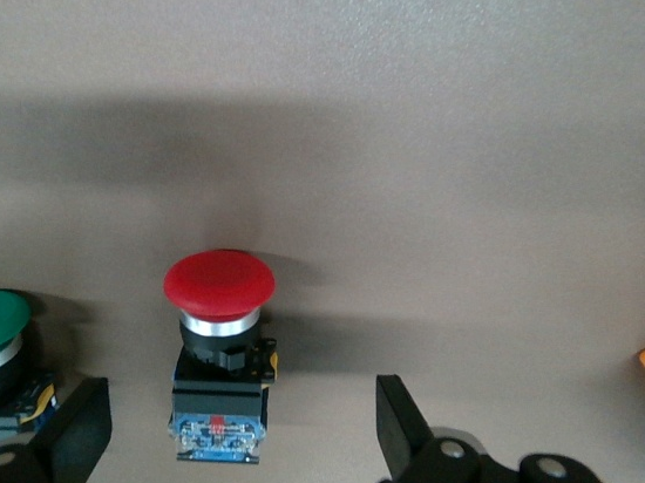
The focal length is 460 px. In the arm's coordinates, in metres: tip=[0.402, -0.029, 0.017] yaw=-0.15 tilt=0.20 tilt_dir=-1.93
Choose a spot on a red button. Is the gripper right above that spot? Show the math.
Red button: pixel (218, 285)
Going straight down, the gripper lands at: (242, 383)
Error right in the image ≈ -0.007 m
Error up in the image ≈ 0.038 m
Image right, in the arm's axes = (cos(yaw), sin(yaw)) = (cos(-0.15), sin(-0.15)) = (0.989, -0.149)
Image up, in the arm's axes = (-sin(yaw), cos(yaw)) = (0.149, 0.989)
Move = error right · image right + error up · image up = -0.007 · (0.989, -0.149) + 0.038 · (0.149, 0.989) = (-0.001, 0.039) m
New position = tip + move = (0.402, -0.029) + (-0.001, 0.039) = (0.401, 0.010) m
Length of the move = √((-0.001)² + 0.039²) = 0.039 m
Lined up (within 0.02 m)? 0.039 ≥ 0.02, so no
